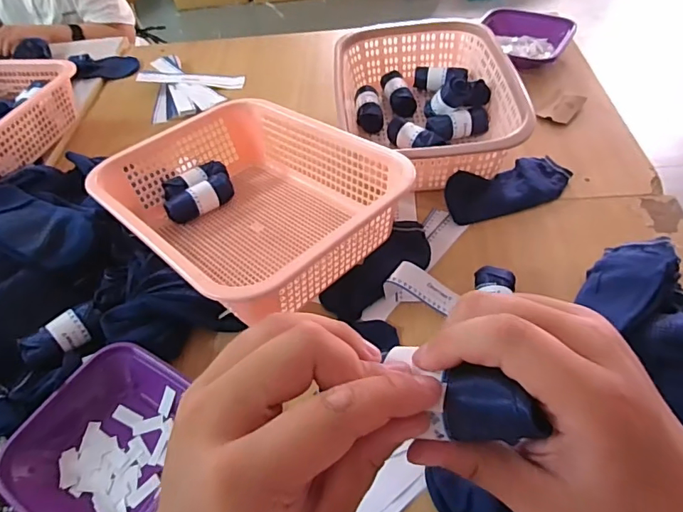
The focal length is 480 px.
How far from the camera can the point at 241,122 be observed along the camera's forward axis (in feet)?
2.620

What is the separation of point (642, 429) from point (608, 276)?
44.2cm

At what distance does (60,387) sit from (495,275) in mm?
525

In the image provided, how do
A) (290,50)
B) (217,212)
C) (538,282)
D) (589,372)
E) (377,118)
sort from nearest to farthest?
(589,372) < (538,282) < (217,212) < (377,118) < (290,50)

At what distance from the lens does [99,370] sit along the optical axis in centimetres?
55.3

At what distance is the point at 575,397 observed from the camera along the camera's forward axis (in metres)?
0.184

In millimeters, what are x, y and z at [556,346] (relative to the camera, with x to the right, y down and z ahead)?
(83, 35, 187)

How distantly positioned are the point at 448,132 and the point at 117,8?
1.024 m

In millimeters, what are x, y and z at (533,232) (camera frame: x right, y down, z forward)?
(271, -34, 683)

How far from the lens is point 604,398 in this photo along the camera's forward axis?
182 mm

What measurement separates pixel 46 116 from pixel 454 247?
743 mm

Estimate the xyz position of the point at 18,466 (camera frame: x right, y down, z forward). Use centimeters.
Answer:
(-33.5, 21.9, 50.3)

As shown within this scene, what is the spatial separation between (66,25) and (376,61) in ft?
2.841

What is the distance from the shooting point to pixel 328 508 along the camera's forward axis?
19.6 centimetres

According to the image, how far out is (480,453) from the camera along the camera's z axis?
21.5 cm

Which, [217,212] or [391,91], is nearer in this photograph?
[217,212]

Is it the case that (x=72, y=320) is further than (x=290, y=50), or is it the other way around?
(x=290, y=50)

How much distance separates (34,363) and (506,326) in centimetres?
57.7

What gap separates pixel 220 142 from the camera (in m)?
0.800

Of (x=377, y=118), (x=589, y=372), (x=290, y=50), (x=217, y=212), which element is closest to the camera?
(x=589, y=372)

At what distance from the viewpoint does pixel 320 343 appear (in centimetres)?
19.7

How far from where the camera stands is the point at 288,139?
2.533 ft

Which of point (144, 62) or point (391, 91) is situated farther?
point (144, 62)
